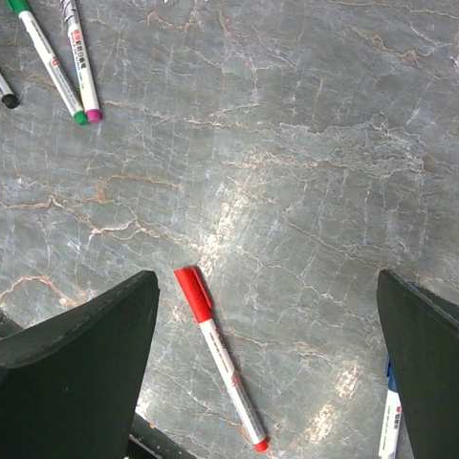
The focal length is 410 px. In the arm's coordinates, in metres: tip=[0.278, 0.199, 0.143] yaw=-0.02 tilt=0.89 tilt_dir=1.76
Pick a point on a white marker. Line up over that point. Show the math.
White marker: pixel (97, 112)
Where the gripper would land: (318, 252)
Error right in the picture ≈ -0.165 m
Error up in the picture ≈ 0.103 m
Picture right, in the arm's axes = (cos(yaw), sin(yaw)) = (cos(-0.02), sin(-0.02)) = (1.000, -0.020)
Picture up, in the arm's axes = (-sin(yaw), cos(yaw)) = (0.020, 1.000)
Move = error right * picture right + error up * picture up = -0.165 * (1.000, -0.020) + 0.103 * (0.020, 1.000) = (-0.163, 0.106) m
New position = tip + move = (0.278, 0.199) + (-0.163, 0.106) = (0.115, 0.305) m
Length of the move = sqrt((-0.163)^2 + 0.106^2) = 0.194 m
Already lined up (within 0.02 m)? 0.194 >= 0.02, so no
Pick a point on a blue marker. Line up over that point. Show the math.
Blue marker: pixel (390, 429)
Where the gripper would land: (318, 252)
Error right in the picture ≈ 0.046 m
Error up in the picture ≈ -0.113 m
Picture right, in the arm's axes = (cos(yaw), sin(yaw)) = (cos(-0.02), sin(-0.02)) = (1.000, -0.020)
Picture up, in the arm's axes = (-sin(yaw), cos(yaw)) = (0.020, 1.000)
Move = error right * picture right + error up * picture up = 0.046 * (1.000, -0.020) + (-0.113) * (0.020, 1.000) = (0.044, -0.114) m
New position = tip + move = (0.278, 0.199) + (0.044, -0.114) = (0.322, 0.085) m
Length of the move = sqrt(0.044^2 + (-0.114)^2) = 0.122 m
Already lined up (within 0.02 m)? 0.122 >= 0.02, so no
